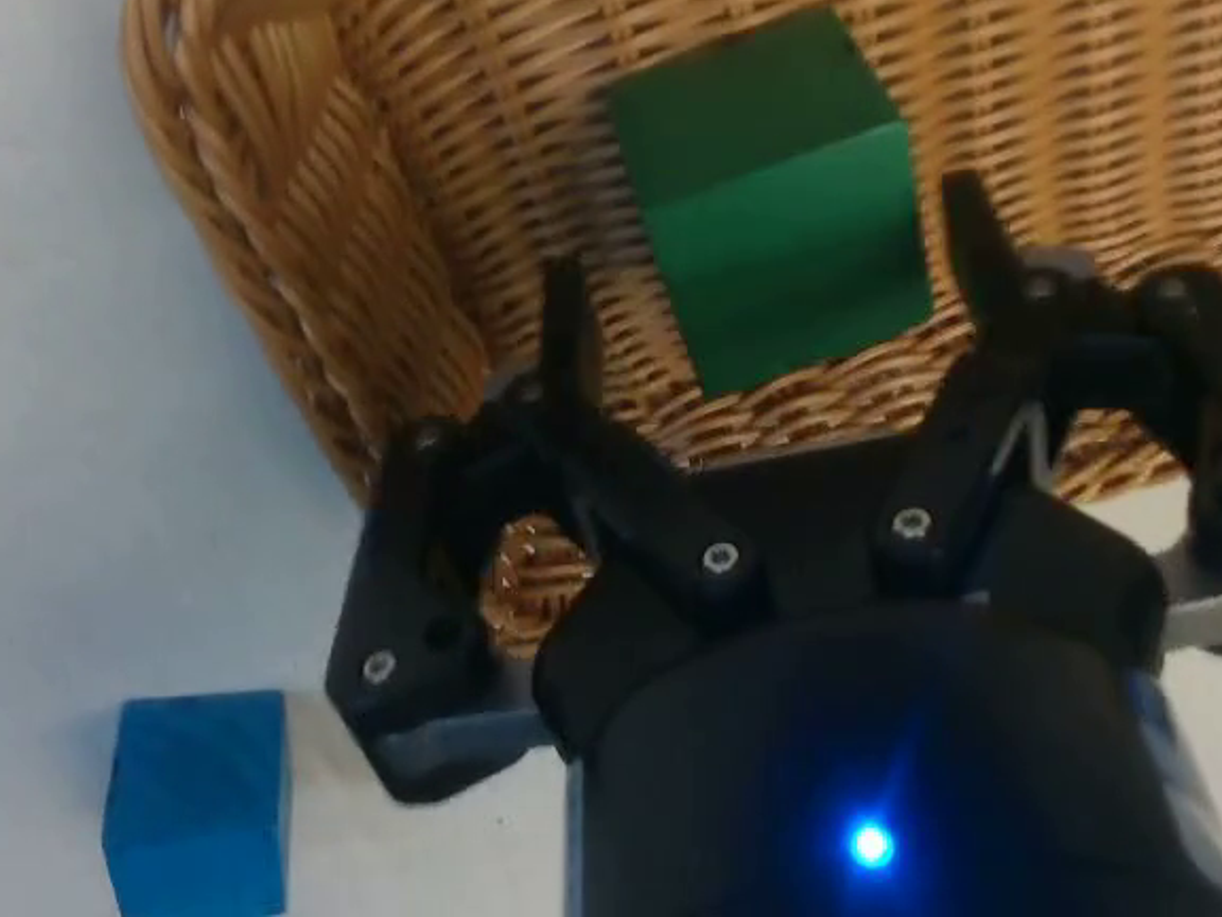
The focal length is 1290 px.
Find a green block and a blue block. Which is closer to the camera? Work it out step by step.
Green block: at (766, 147), depth ~ 23.4 cm
Blue block: at (196, 805), depth ~ 37.4 cm
Depths: 23.4 < 37.4
Closer: green block
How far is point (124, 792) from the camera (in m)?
0.38
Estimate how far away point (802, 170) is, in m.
0.23
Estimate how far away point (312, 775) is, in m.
0.44
